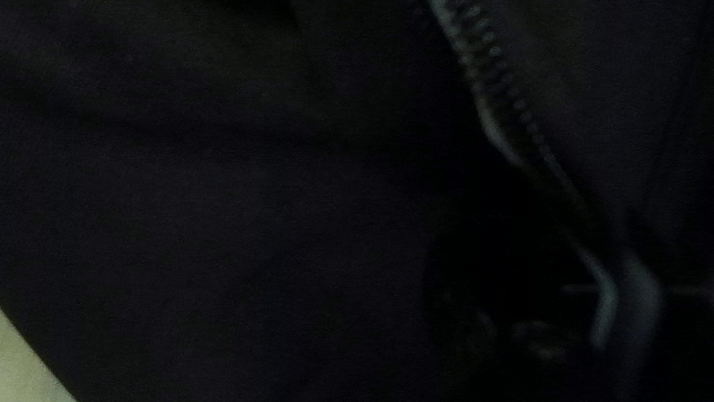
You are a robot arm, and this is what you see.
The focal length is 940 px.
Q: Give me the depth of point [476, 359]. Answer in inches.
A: 5.2
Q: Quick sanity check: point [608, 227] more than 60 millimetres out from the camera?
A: Yep.
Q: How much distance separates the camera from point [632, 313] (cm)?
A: 14.1
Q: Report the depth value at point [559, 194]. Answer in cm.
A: 14.2
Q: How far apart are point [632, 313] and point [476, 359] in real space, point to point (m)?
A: 0.024
